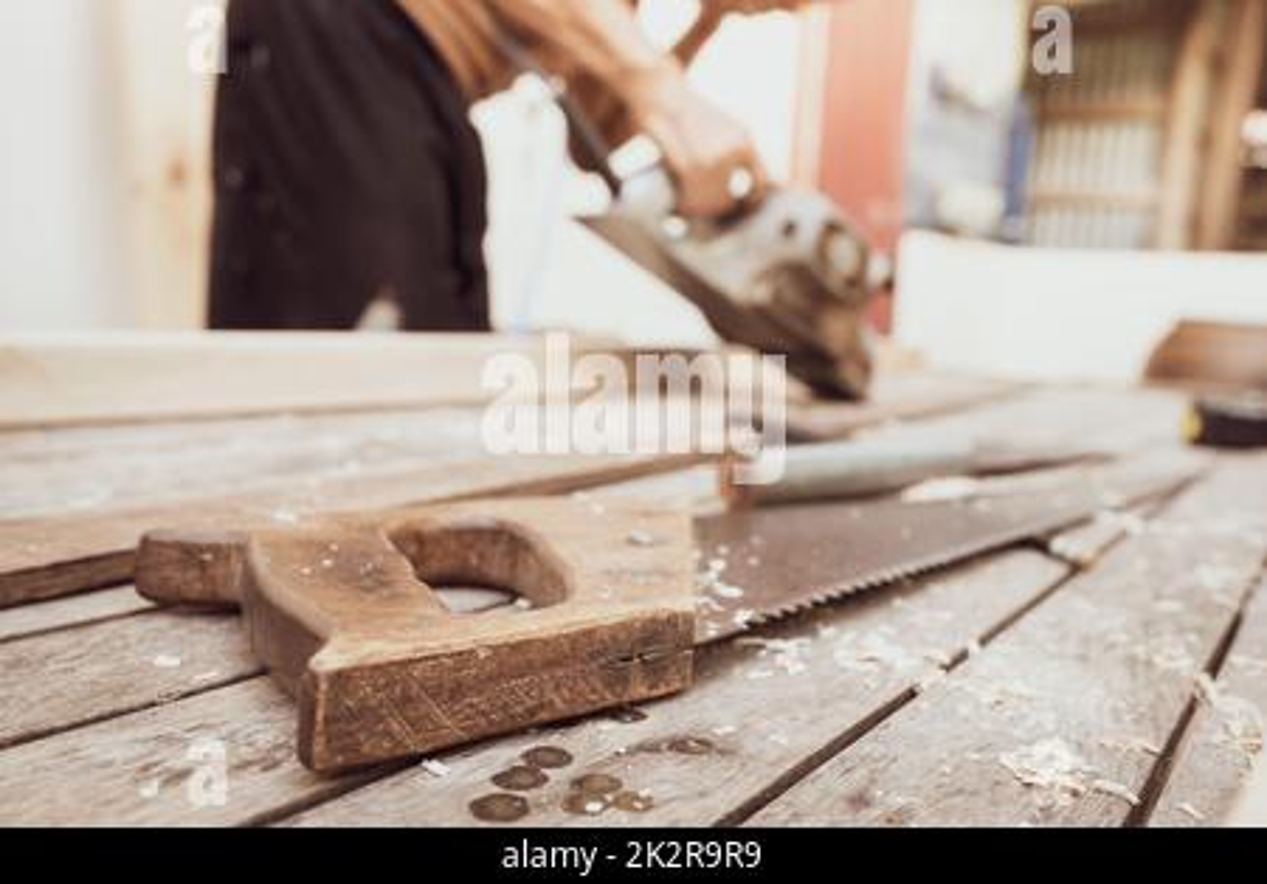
Guess how far the surface at (716,643) is from the lens. Give it in cm.
67.8 cm
between the hand saw @ (567,586) and the saw blade @ (893,539) which is further from camera
The saw blade
Work out how far the surface at (204,761) is from the camera's viewpoint. Give it in cm.
55.6 cm
Give the depth of the surface at (499,581) relative to the camera. Give it in cm.
73.8 cm
Estimate how far from the lens the surface at (178,595) is. Give it in cm.
68.3 cm
